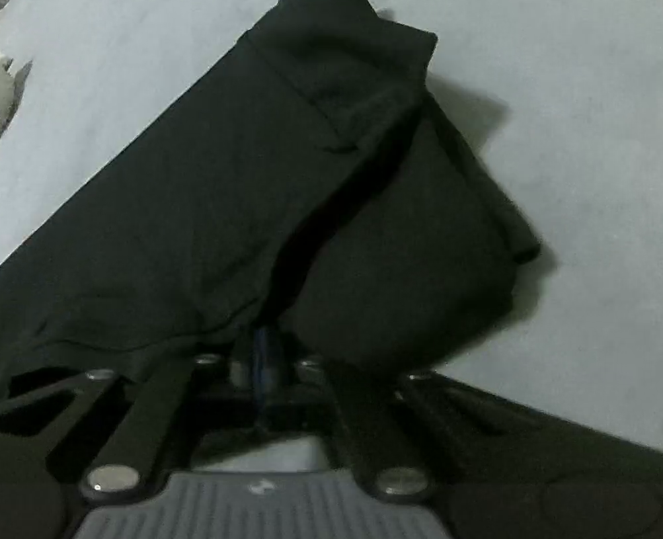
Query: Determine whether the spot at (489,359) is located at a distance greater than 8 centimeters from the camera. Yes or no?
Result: Yes.
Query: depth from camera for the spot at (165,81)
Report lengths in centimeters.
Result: 28
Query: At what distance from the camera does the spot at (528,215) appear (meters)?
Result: 0.14
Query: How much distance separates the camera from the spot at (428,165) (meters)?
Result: 0.13
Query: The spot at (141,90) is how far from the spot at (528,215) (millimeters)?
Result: 263
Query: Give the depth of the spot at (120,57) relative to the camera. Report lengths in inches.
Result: 13
